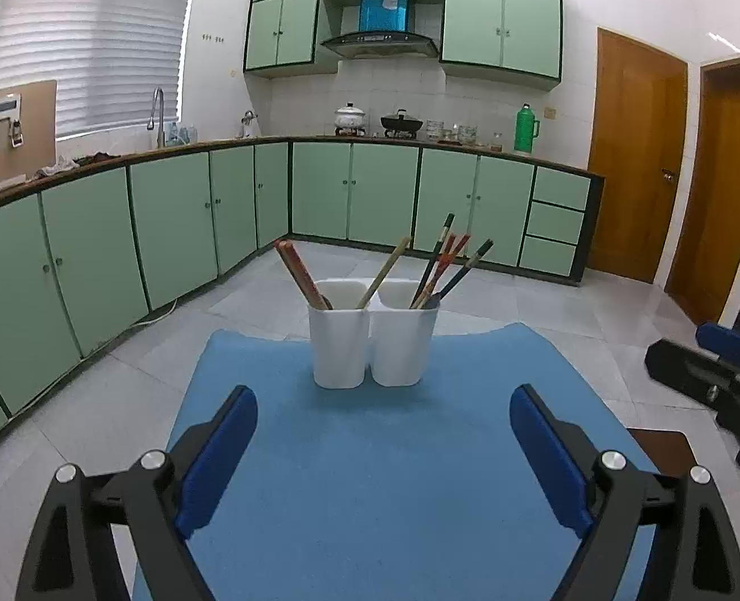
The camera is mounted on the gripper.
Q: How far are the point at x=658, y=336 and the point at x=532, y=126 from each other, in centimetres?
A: 151
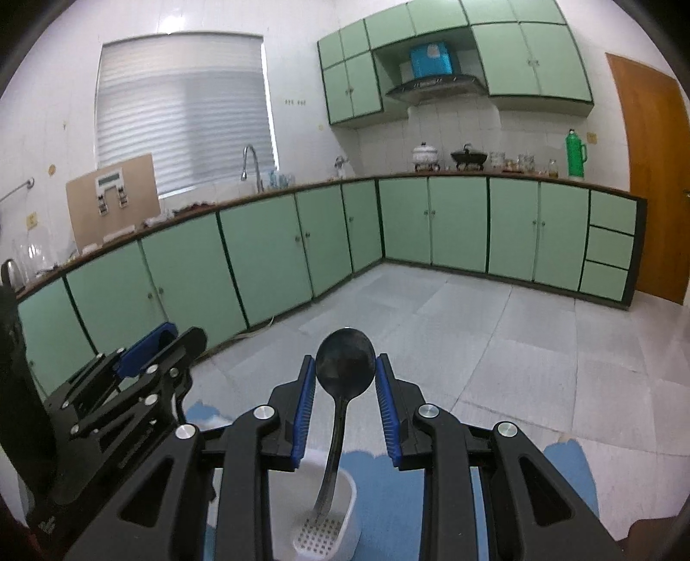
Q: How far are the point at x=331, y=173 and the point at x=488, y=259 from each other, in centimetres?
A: 165
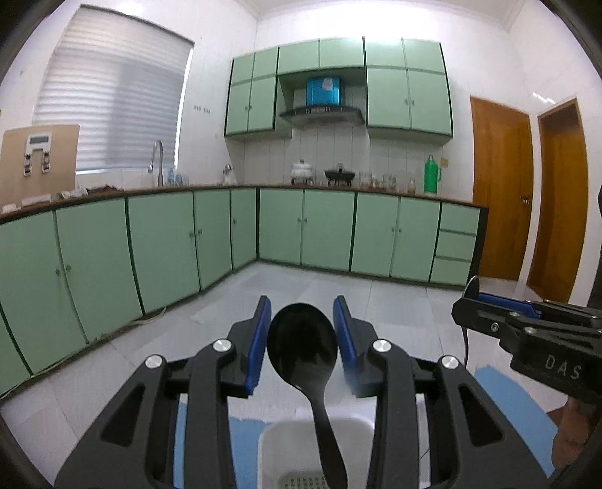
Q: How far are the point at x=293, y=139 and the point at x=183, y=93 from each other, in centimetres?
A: 136
